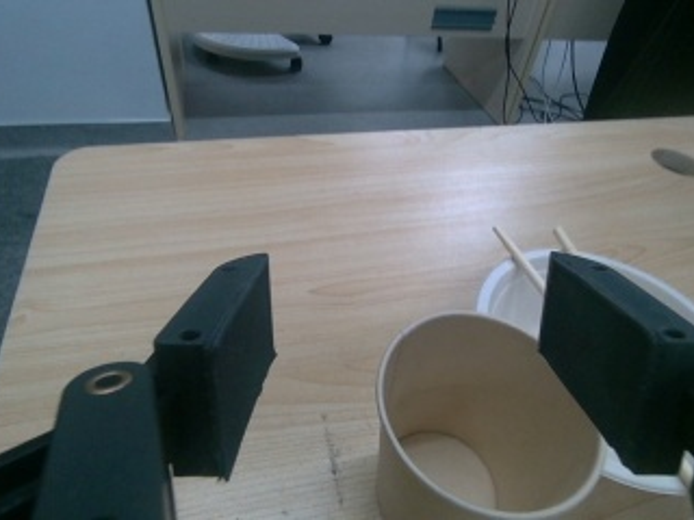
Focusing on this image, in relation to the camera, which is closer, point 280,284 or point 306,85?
point 280,284

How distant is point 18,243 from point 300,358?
1216 millimetres

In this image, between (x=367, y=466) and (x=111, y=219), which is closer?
(x=367, y=466)

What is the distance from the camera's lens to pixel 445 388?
0.682 feet

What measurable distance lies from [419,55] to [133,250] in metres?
2.182

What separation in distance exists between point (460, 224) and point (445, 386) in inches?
6.88

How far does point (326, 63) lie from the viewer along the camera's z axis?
6.646ft

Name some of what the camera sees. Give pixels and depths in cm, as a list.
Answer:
- cup (486,427): 21.5 cm

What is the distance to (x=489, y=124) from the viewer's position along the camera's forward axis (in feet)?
5.841

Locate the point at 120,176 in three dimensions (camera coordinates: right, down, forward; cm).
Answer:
(-17.0, -6.3, 35.8)

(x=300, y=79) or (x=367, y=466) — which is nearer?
(x=367, y=466)

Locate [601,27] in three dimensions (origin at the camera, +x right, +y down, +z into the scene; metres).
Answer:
(0.874, -0.800, 1.578)

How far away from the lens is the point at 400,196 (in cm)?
37.2

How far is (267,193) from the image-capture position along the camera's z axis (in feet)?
1.178

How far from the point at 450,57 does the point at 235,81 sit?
3.171ft

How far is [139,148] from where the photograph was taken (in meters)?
0.386

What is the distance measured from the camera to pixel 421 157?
0.417 meters

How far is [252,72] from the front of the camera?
1.897m
